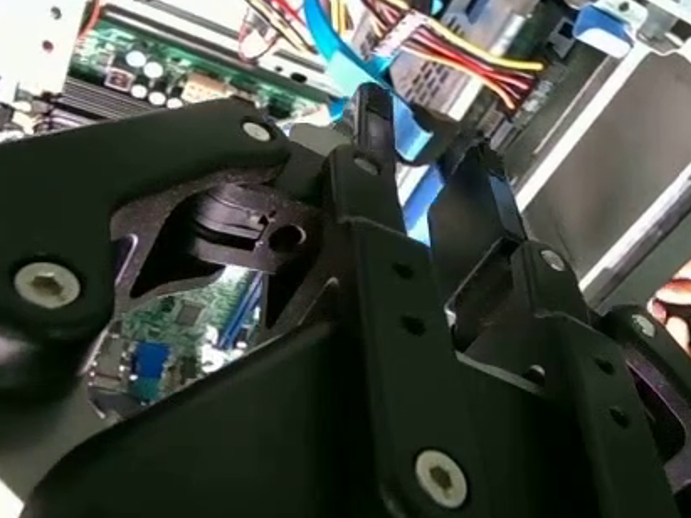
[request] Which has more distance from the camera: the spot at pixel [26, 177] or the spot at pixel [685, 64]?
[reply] spot at pixel [685, 64]
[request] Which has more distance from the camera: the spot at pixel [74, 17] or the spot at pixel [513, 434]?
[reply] spot at pixel [74, 17]
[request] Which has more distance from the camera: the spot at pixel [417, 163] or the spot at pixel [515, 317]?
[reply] spot at pixel [417, 163]
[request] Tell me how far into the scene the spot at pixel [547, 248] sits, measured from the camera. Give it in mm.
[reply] 128
